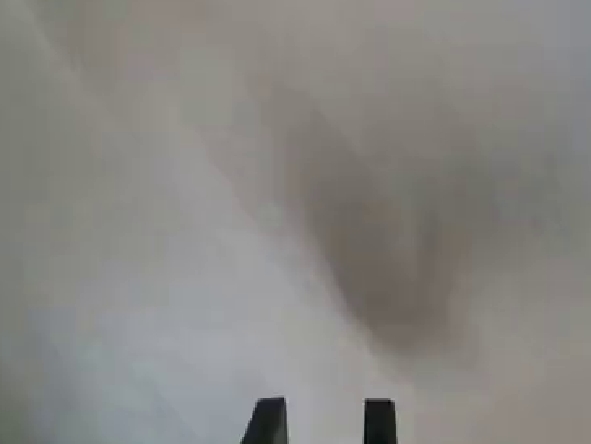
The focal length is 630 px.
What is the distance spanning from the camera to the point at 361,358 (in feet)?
0.667

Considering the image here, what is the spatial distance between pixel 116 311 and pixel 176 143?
5.7 cm

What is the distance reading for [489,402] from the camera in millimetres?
202

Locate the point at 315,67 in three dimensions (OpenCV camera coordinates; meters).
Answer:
(0.006, -0.047, 0.190)

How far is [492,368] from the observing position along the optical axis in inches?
7.87

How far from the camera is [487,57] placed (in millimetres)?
185

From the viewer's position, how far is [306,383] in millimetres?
206

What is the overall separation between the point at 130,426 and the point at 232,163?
0.303 feet

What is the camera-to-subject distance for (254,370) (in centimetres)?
20.7

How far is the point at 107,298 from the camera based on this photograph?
20.7cm

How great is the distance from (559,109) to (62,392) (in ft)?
0.594

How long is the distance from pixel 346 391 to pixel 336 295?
3.2 cm

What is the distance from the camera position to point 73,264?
0.206 m

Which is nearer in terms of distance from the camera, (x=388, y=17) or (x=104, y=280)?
(x=388, y=17)

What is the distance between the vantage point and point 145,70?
19.5 cm

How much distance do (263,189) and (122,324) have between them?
0.207ft

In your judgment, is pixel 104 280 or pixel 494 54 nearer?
pixel 494 54

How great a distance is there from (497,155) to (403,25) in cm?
4.9

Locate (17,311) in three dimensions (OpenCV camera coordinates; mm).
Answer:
(-88, 28, 210)

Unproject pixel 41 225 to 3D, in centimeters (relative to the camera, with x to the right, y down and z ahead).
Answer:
(-7.9, 0.1, 20.5)

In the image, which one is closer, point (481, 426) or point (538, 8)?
point (538, 8)
